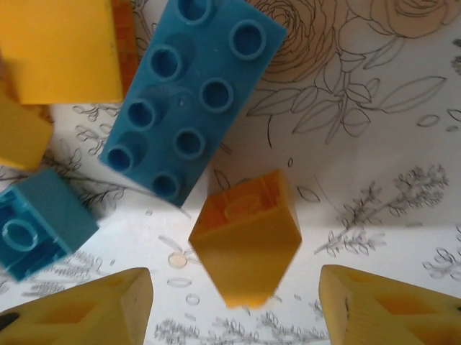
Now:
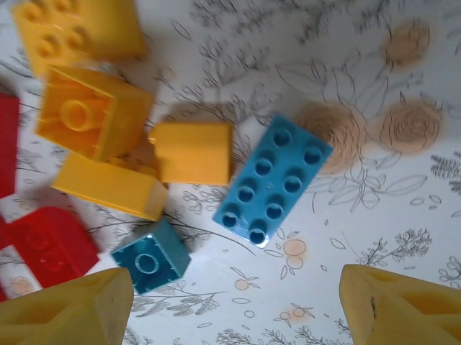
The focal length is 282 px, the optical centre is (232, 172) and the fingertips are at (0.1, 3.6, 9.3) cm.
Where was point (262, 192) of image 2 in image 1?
[170, 110]
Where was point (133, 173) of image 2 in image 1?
out of view
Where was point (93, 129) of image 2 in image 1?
out of view
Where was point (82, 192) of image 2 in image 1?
out of view
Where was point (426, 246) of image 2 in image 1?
[439, 192]
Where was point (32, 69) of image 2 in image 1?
out of view
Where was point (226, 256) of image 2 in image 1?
[151, 221]
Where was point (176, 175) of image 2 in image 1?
[41, 90]
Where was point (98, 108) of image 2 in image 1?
out of view
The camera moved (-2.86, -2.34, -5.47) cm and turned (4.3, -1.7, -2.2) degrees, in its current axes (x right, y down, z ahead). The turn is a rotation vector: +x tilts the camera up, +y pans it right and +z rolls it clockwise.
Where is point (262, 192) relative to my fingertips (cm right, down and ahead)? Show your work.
Match in image 1: (170, 110)
Lens distortion: small
With the camera's turn undone = (170, 110) rotated by (-4.3, 1.7, 2.2) degrees = (181, 130)
Parallax in x = 181 - 262 = -81 px
Pixels from centre = 181 - 232 = -51 px
Depth = (focal length * move right - pixels from centre * move ahead) / parallax = (282 * (-2.86) - (-51) * (-5.47)) / (-81) = (-806.52 - 278.97) / (-81) = -1085.49 / (-81) = 13.4 cm
Right of the camera = (x - centre x) * depth / focal length = (262 - 232) * 13.4 / 282 = 1.4 cm
Down from the camera = (y - centre y) * depth / focal length = (192 - 172) * 13.4 / 282 = 1.0 cm
From the fingertips = (right, down, depth) - fingertips = (1.4, 1.0, 13.4) - (0.1, 3.6, 9.3) = (1.3, -2.6, 4.1) cm
Is that point where the fingertips would close? no
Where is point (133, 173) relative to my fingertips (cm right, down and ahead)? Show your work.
Match in image 1: out of view, so can't triangulate
Depth by eye ≈ 13.8 cm
Right of the camera = (x - centre x) * depth / focal length = (133 - 232) * 13.8 / 282 = -4.8 cm
Down from the camera = (y - centre y) * depth / focal length = (173 - 172) * 13.8 / 282 = 0.0 cm
From the fingertips = (right, down, depth) - fingertips = (-4.8, 0.0, 13.8) - (0.1, 3.6, 9.3) = (-4.9, -3.6, 4.5) cm
Is that point where the fingertips would close? no
